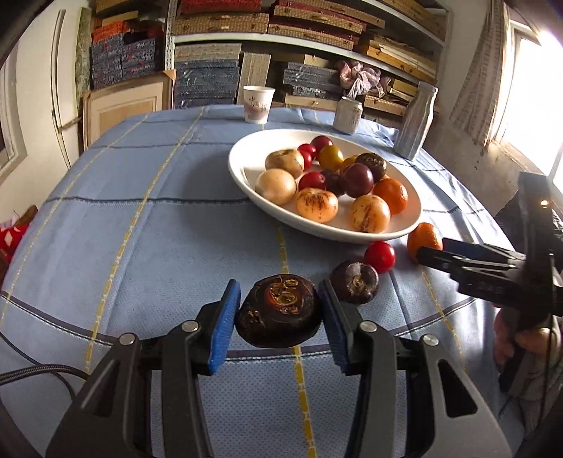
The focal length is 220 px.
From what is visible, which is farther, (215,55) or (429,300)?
(215,55)

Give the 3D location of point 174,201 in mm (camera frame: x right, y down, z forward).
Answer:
(-119, -35, 227)

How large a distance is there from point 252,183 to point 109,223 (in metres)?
0.176

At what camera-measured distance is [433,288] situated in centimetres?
18.6

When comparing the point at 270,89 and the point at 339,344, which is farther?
the point at 270,89

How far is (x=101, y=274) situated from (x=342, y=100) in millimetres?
567

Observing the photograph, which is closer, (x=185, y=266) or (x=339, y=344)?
(x=339, y=344)

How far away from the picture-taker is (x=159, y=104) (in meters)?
0.933

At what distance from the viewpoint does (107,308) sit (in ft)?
0.418

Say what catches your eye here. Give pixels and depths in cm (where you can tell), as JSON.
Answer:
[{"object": "dark brown wrinkled fruit", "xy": [279, 315], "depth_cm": 9.5}, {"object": "small red fruit", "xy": [379, 256], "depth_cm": 17.5}, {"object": "can", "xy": [348, 115], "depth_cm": 45.4}, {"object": "paper cup", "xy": [258, 104], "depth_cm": 41.5}, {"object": "white oval bowl", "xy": [246, 183]}, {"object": "silver bottle", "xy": [415, 121], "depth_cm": 39.4}]

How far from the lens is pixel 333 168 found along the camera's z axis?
28.7cm

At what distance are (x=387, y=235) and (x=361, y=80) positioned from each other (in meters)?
1.319

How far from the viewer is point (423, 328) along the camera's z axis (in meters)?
0.151

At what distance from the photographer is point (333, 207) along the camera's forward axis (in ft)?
0.640

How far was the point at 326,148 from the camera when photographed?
0.288 m

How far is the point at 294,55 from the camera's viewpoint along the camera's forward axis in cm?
100.4

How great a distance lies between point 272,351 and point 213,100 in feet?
4.487

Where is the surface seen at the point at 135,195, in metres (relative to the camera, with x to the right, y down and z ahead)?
(-0.177, -0.046, 0.225)
